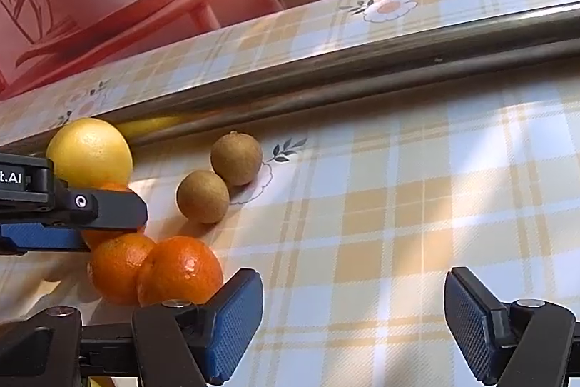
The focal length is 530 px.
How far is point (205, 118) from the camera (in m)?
0.307
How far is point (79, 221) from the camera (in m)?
0.211
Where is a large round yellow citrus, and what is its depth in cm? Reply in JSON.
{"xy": [89, 152], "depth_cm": 27.4}
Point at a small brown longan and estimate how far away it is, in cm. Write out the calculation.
Position in the image: (204, 197)
Edges: (202, 170), (202, 223)
Apparent span = 223 - 170 = 53 px
Real span ≈ 2.6 cm
Depth = focal length · real span / apparent span = 530 · 2.6 / 53 = 26.0 cm
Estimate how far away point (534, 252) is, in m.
0.192
